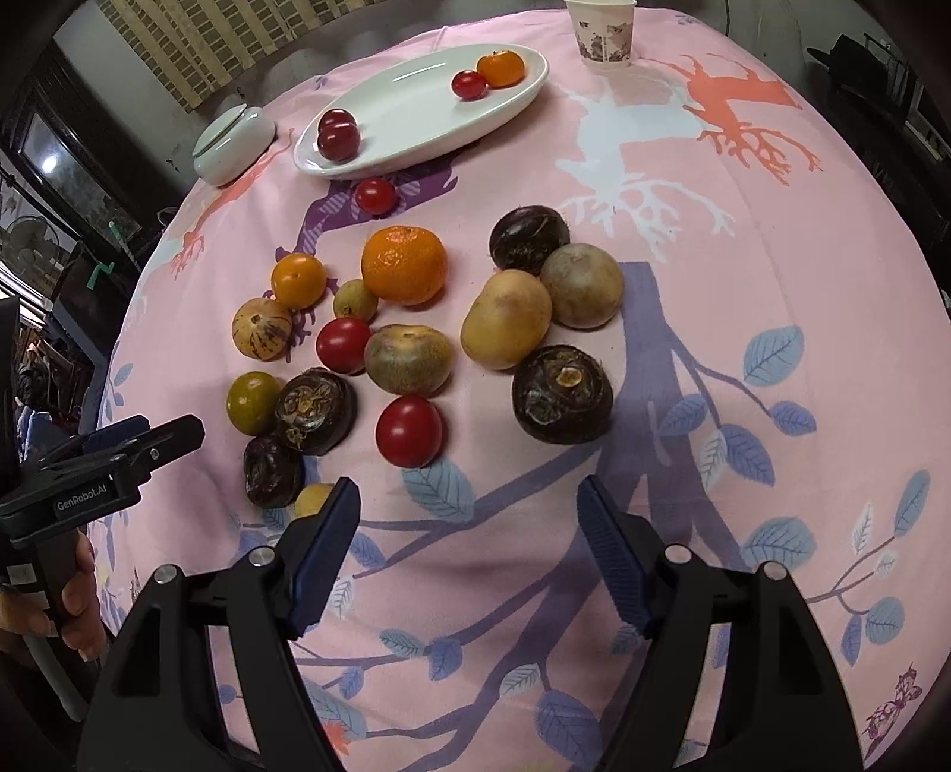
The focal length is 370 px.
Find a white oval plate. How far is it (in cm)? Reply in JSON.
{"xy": [415, 113], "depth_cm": 28.2}
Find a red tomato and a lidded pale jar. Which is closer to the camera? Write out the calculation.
Red tomato: at (409, 430), depth ≈ 15.4 cm
Lidded pale jar: at (233, 144), depth ≈ 33.8 cm
Comparison: 15.4 < 33.8
Answer: red tomato
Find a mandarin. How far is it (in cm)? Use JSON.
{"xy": [404, 262], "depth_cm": 17.3}
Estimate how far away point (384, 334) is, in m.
0.163
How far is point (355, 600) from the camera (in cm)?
15.3
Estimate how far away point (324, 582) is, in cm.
7.8
